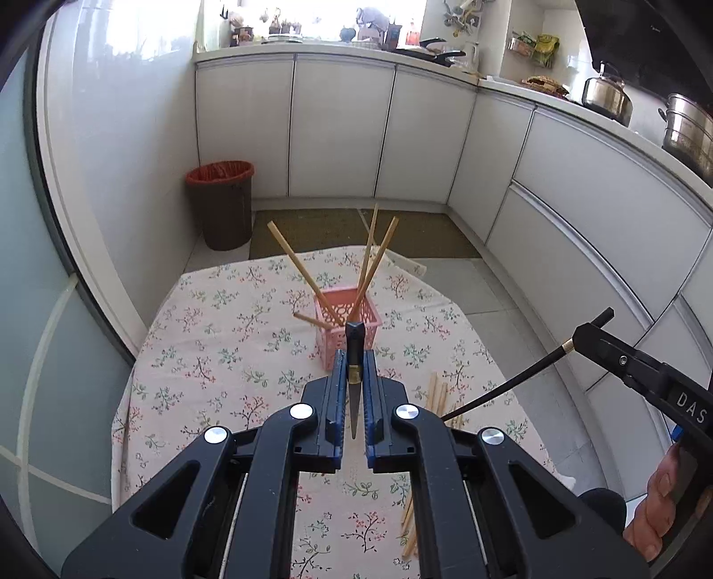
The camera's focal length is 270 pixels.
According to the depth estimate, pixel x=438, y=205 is 136cm from the camera.
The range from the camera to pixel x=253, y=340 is 41cm.
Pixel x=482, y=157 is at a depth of 100cm.
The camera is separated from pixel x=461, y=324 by 49cm.
